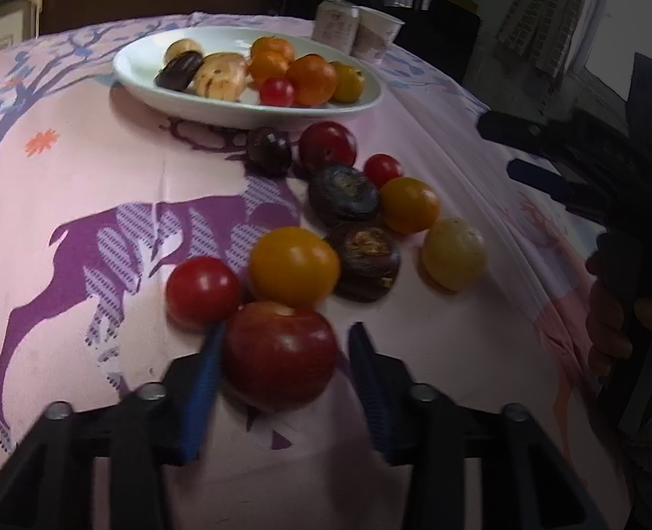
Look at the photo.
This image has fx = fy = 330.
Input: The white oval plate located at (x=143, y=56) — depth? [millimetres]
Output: 235
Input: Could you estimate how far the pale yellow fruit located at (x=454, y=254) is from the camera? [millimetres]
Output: 166
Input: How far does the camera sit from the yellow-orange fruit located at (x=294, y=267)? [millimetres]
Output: 122
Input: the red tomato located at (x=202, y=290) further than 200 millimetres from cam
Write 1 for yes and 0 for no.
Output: 0
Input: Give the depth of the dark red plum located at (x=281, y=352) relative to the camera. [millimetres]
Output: 96
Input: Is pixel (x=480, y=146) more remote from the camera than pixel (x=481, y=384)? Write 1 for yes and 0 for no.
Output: 1
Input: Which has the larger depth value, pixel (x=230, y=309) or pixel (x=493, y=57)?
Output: pixel (x=493, y=57)
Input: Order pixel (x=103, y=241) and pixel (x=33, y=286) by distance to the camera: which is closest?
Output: pixel (x=33, y=286)
